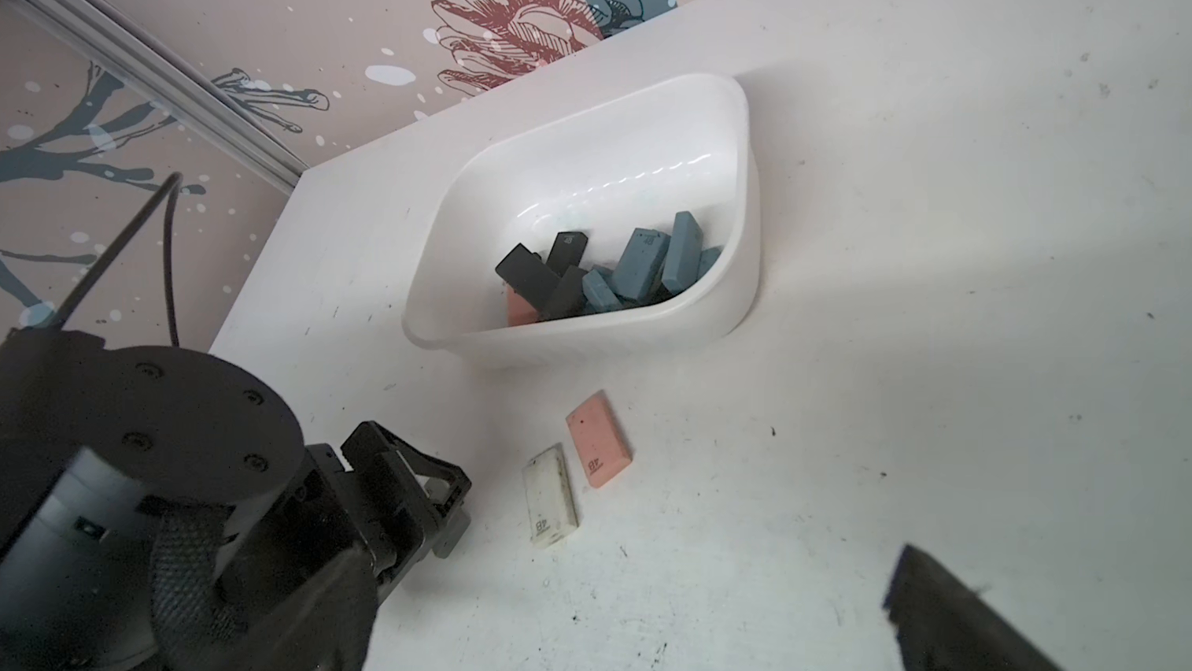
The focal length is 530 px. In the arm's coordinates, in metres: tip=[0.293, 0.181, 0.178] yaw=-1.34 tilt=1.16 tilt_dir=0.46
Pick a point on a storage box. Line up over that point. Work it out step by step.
Storage box: pixel (744, 176)
Where the gripper would land: (822, 649)
Gap right in the picture ≈ 0.013 m, ignoring height (the point only appears left of the landing spot because of the viewpoint)
Gap up in the picture ≈ 0.184 m
Picture right, in the arm's axes = (cos(yaw), sin(yaw)) = (cos(-1.34), sin(-1.34)) = (0.229, -0.973)
Picture up, in the arm's axes = (-sin(yaw), cos(yaw)) = (0.973, 0.229)
Move = gap right · picture right + gap up · picture up = 0.013 · (0.229, -0.973) + 0.184 · (0.973, 0.229) = (0.182, 0.029) m
Goal = tip + move = (0.293, 0.181) + (0.182, 0.029) = (0.475, 0.210) m
Length of the move = √(0.182² + 0.029²) = 0.184 m
Lined up to begin with (within 0.02 m)? 0.184 ≥ 0.02, so no
